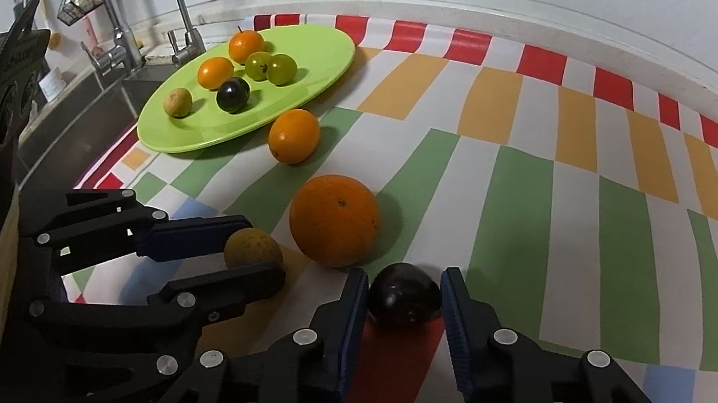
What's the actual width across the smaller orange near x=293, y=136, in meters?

Around 0.034 meters across.

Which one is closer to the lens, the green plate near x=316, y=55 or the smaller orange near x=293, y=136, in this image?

The smaller orange sits closer.

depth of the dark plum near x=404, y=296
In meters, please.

Roughly 0.111 meters.

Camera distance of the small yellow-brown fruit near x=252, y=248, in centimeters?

That's 12.5 centimeters.

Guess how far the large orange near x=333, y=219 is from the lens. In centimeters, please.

Its depth is about 12.4 centimeters.

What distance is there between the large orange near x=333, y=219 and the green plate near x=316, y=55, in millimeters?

212 millimeters

